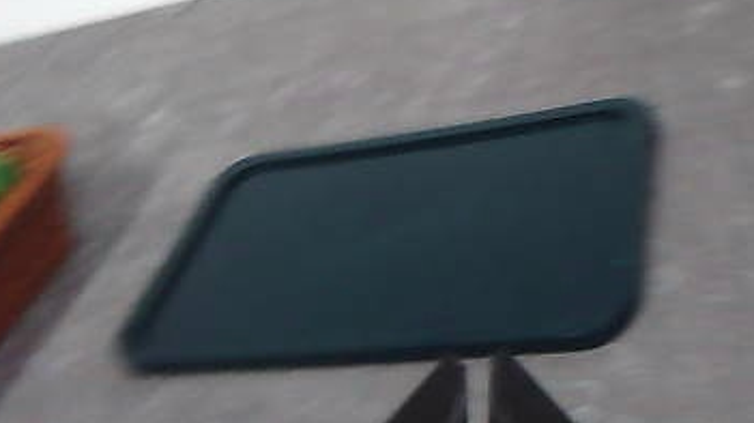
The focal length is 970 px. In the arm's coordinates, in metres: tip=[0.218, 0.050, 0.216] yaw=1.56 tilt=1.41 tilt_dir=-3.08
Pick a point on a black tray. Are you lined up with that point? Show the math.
Black tray: pixel (413, 232)
Spot straight below the gripper: below the image
Gap right in the image: about -0.100 m
Gap up in the image: about 0.297 m
Image right, in the arm's axes = (cos(yaw), sin(yaw)) = (cos(1.56), sin(1.56)) = (0.011, 1.000)
Image up, in the arm's axes = (-sin(yaw), cos(yaw)) = (-1.000, 0.011)
Move = gap right * image right + gap up * image up = -0.100 * (0.011, 1.000) + 0.297 * (-1.000, 0.011) = (-0.298, -0.097) m
New position = tip + move = (0.218, 0.050) + (-0.298, -0.097) = (-0.080, -0.047) m
Distance to move = sqrt((-0.298)^2 + (-0.097)^2) = 0.313 m
Lined up (within 0.02 m)? 0.313 >= 0.02, so no
